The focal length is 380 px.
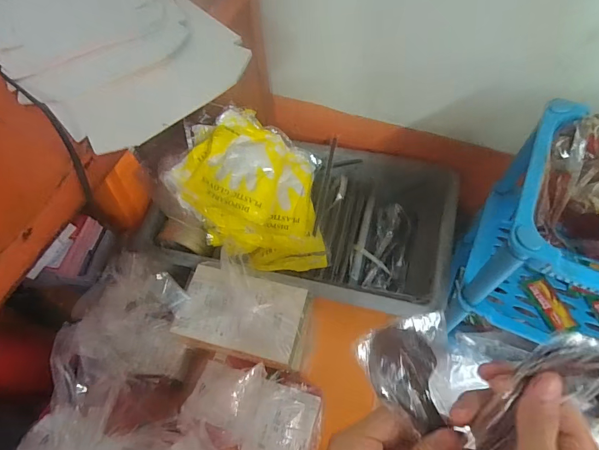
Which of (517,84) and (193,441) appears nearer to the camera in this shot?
(193,441)

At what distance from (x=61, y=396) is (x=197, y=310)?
199 millimetres

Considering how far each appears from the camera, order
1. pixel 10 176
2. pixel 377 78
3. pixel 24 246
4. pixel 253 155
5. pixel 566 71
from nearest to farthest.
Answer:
1. pixel 24 246
2. pixel 10 176
3. pixel 566 71
4. pixel 377 78
5. pixel 253 155

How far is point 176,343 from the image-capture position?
56.3cm

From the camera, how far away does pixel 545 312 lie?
479 mm

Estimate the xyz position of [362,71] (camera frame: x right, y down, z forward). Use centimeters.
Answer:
(9.5, -23.3, 59.9)

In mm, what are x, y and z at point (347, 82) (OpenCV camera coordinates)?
(75, -223, 616)

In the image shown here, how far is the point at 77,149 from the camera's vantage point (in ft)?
1.038

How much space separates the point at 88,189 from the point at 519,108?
0.544 meters

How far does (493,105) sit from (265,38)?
347 mm

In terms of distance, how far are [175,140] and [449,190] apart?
0.448 metres

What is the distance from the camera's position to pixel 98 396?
1.209 ft

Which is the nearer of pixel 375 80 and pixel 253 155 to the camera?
pixel 375 80

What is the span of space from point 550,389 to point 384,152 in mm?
528

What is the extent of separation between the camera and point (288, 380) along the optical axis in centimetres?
52.3

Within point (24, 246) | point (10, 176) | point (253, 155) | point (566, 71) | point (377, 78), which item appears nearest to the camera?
point (24, 246)

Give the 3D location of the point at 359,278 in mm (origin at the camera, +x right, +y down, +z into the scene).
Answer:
(97, 88, 617)

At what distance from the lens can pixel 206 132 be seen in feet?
2.152

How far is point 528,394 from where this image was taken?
0.230 m

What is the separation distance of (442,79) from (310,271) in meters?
0.346

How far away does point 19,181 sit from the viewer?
318 millimetres

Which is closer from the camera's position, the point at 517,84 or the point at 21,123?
the point at 21,123

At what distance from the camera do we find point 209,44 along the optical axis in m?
0.371
